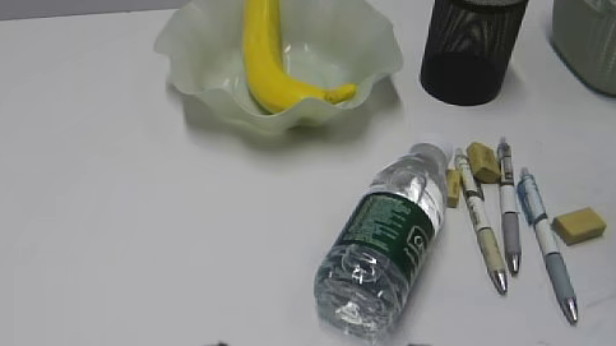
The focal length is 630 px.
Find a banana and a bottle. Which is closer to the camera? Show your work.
Banana: at (273, 88), depth ~ 53.6 cm
Bottle: at (367, 273), depth ~ 37.8 cm
Comparison: 37.8 < 53.6
Answer: bottle
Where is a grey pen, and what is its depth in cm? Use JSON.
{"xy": [528, 190], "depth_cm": 49.6}
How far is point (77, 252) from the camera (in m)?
0.447
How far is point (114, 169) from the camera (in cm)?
50.6
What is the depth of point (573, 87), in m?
0.602
